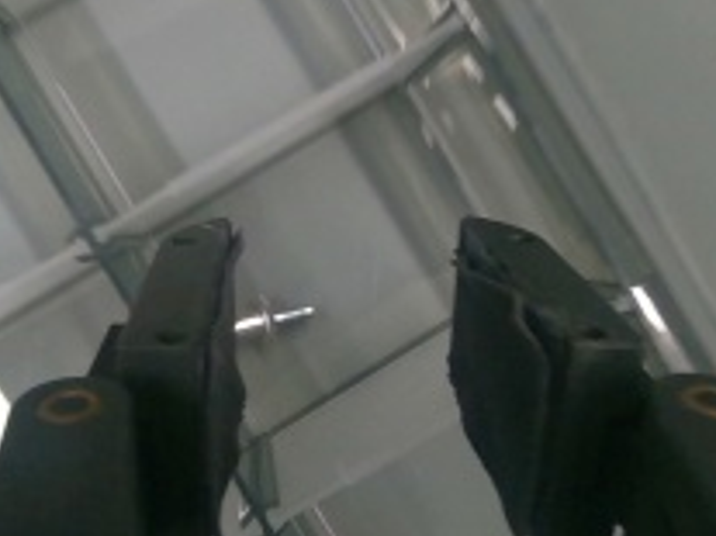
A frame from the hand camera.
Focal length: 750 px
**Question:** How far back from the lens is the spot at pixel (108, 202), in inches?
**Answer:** 5.6in or so.

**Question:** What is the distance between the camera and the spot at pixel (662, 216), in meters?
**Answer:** Close to 0.157m.

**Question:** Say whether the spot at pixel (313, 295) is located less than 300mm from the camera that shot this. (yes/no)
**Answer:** yes

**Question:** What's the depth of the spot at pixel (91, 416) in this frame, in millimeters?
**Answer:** Approximately 67mm.

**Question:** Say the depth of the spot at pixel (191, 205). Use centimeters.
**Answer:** Approximately 14.5cm.

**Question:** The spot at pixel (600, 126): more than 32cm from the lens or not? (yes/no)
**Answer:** no

